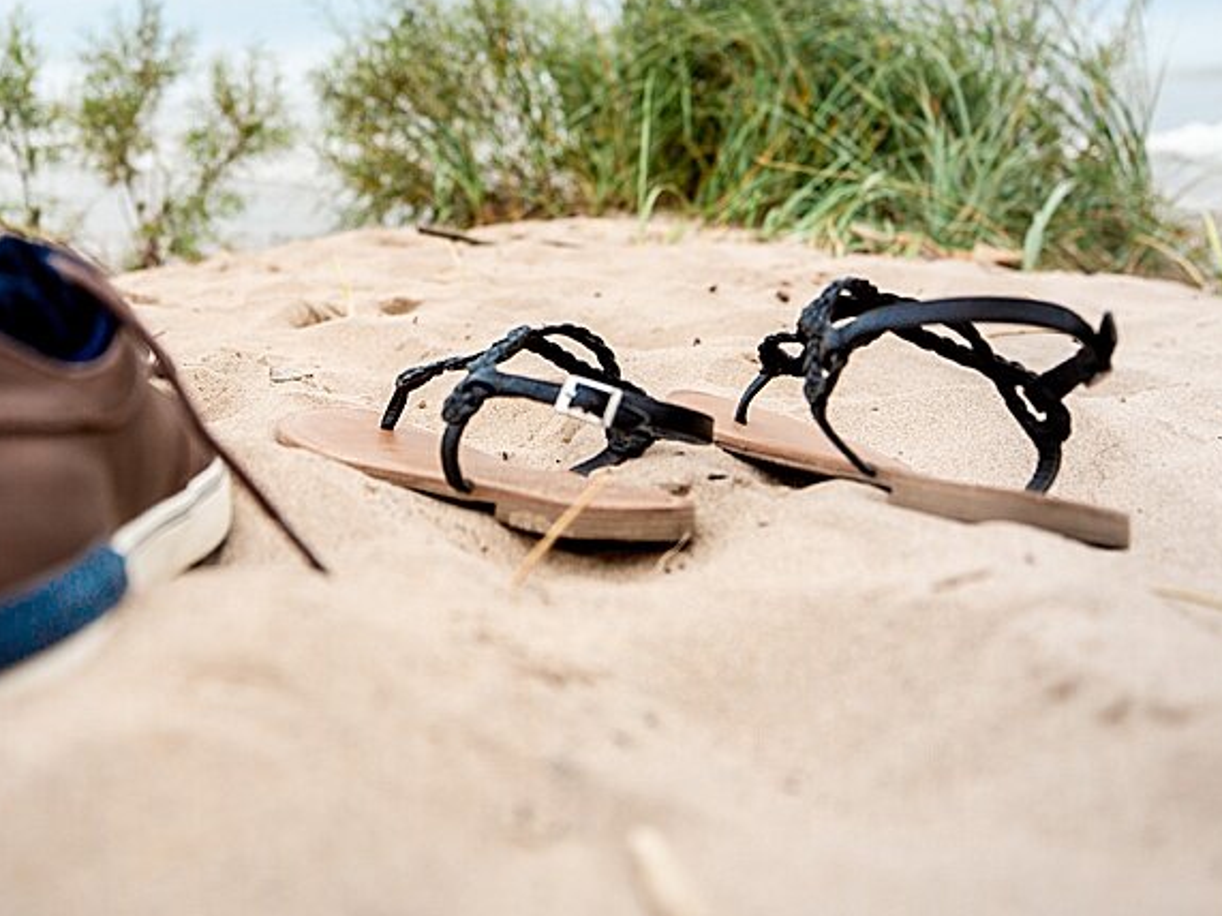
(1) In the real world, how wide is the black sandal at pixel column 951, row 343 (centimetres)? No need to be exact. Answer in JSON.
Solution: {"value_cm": 10}
